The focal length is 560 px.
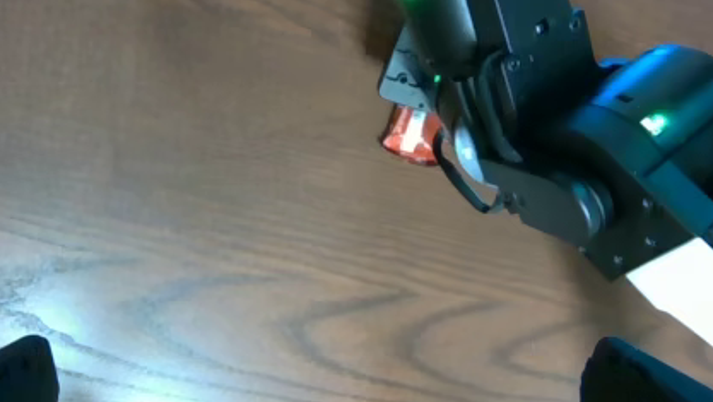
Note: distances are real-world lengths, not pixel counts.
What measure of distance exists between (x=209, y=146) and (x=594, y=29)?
36.9 cm

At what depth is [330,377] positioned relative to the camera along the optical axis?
440mm

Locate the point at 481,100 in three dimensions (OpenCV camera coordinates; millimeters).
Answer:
(56, -46, 253)

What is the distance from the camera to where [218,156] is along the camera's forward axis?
395 millimetres

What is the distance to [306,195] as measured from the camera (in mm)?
423

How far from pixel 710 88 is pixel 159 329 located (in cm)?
34.8

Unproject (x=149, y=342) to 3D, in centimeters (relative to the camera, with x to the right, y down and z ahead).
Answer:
(-14.6, 10.0, 38.6)

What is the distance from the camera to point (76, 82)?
1.168 ft

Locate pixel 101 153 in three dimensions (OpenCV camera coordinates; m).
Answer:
(-0.174, -0.033, 0.365)

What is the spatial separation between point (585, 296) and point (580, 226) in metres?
0.343

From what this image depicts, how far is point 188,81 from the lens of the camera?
1.261ft

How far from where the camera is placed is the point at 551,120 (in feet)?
0.775

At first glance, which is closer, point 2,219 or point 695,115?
point 695,115

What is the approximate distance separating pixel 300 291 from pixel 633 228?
26.3cm

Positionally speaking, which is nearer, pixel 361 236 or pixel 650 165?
pixel 650 165

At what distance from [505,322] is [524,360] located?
0.041 m

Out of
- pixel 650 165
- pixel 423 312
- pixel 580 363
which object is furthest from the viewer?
pixel 580 363

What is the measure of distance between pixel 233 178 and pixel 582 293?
340 millimetres

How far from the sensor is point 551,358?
0.522m

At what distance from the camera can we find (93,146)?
0.363 metres

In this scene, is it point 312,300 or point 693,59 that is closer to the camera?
point 693,59

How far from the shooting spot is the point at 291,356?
427mm

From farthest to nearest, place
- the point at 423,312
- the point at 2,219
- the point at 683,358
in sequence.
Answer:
the point at 683,358, the point at 423,312, the point at 2,219
